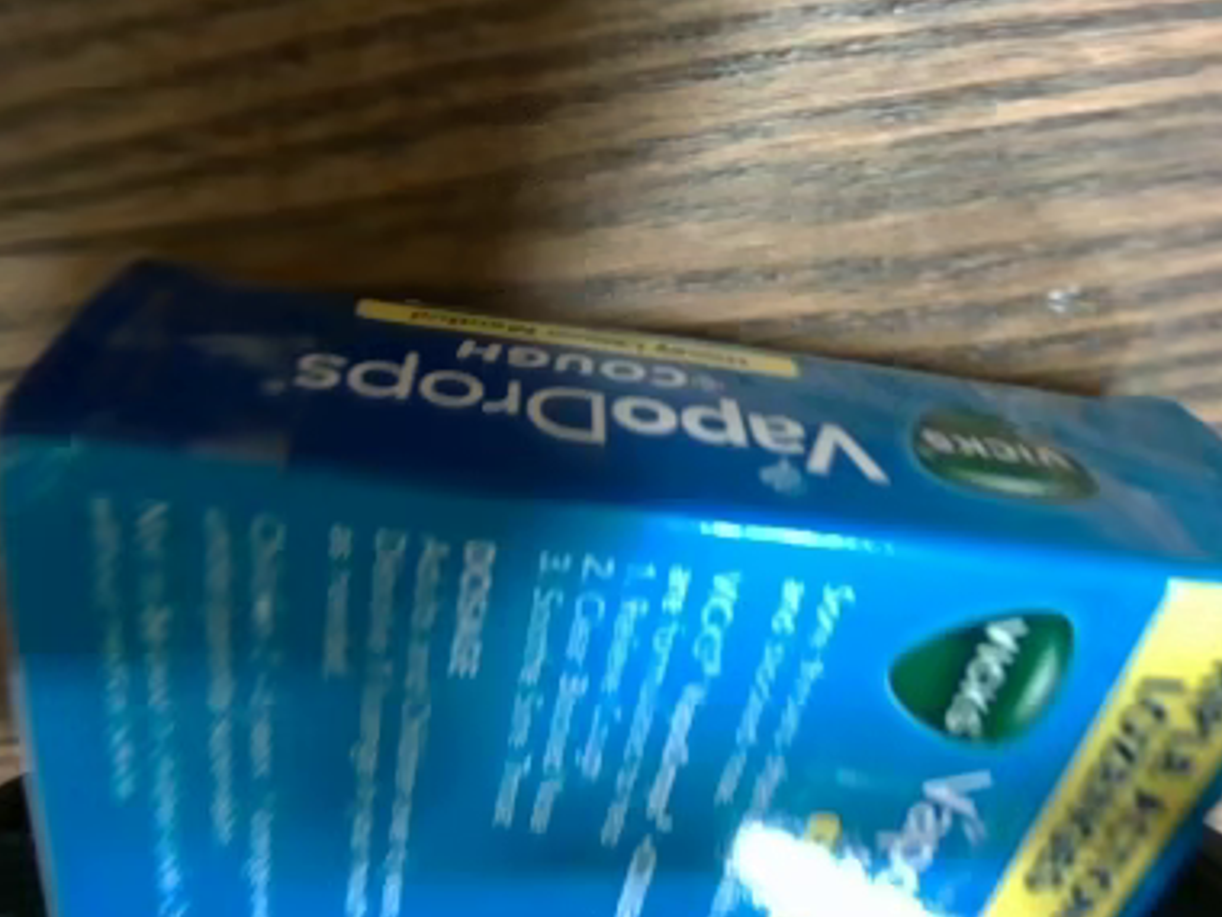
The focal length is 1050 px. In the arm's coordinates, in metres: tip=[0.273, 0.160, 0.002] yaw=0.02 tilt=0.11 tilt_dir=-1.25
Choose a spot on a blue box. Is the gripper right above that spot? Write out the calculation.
Blue box: at (638, 683)
Where the gripper would land: (577, 833)
Error right in the picture ≈ 0.004 m
Error up in the picture ≈ 0.034 m
Picture right, in the arm's axes = (cos(yaw), sin(yaw)) = (cos(0.02), sin(0.02)) = (1.000, 0.020)
Picture up, in the arm's axes = (-sin(yaw), cos(yaw)) = (-0.020, 1.000)
Move = error right × picture right + error up × picture up = 0.004 × (1.000, 0.020) + 0.034 × (-0.020, 1.000) = (0.003, 0.034) m
Target = tip + move = (0.273, 0.160) + (0.003, 0.034) = (0.276, 0.194) m
Length of the move = √(0.003² + 0.034²) = 0.034 m
Lined up (within 0.02 m)? 0.034 ≥ 0.02, so no
